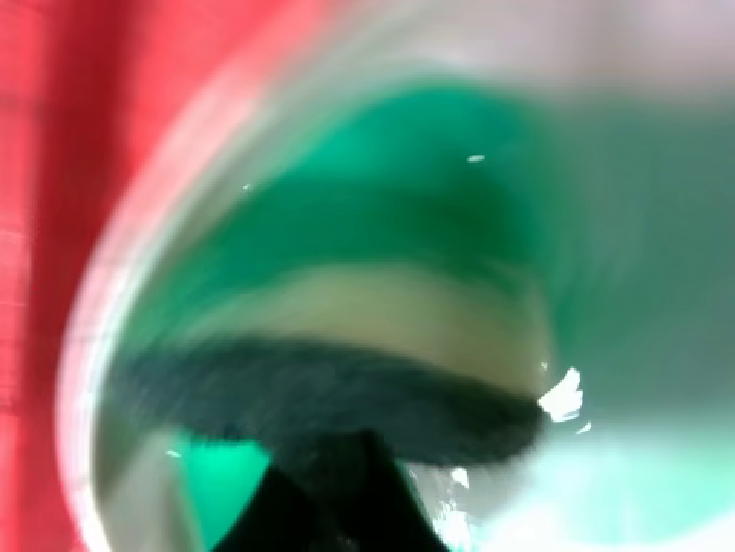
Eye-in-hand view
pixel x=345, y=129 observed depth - 8.8 centimeters
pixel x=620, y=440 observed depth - 12.9 centimeters
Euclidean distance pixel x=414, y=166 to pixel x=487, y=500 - 8.5 centimeters
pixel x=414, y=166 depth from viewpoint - 9.3 centimeters
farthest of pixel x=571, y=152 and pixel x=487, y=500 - pixel x=487, y=500
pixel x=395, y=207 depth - 9.6 centimeters
